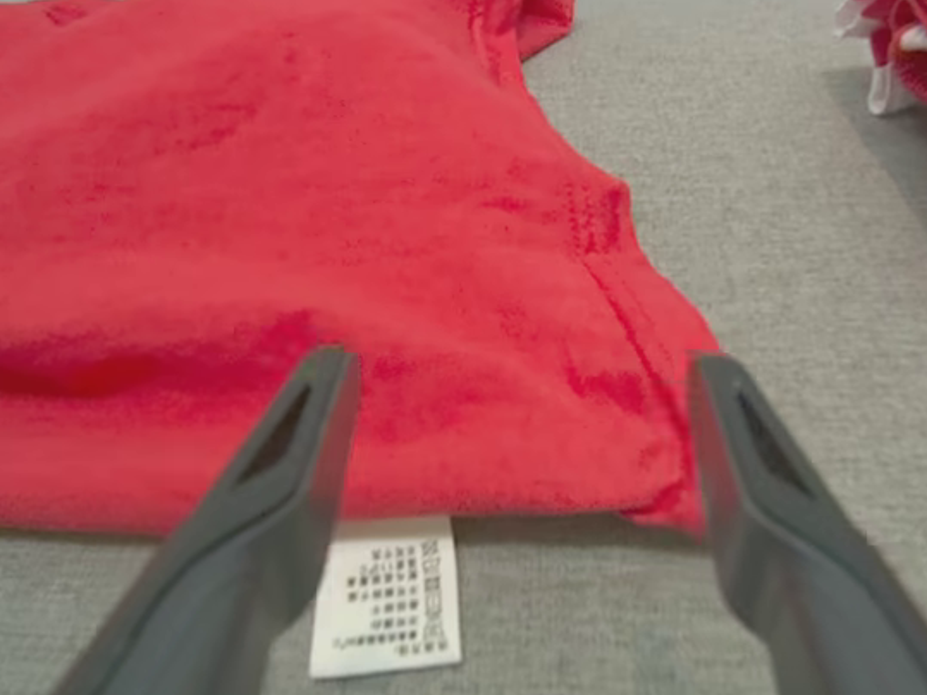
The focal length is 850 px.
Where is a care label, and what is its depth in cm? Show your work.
Position in the image: (387, 594)
Endpoints: (376, 522), (386, 671)
Apparent size = √((386 - 376)² + (671 - 522)²) = 149 px
Physical size ≈ 2.7 cm
Distance from the camera = focal length × physical size / apparent size = 850 × 2.7 / 149 = 15.4 cm
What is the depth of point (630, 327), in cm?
17.4
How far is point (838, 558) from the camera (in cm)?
7.8
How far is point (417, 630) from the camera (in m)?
0.144
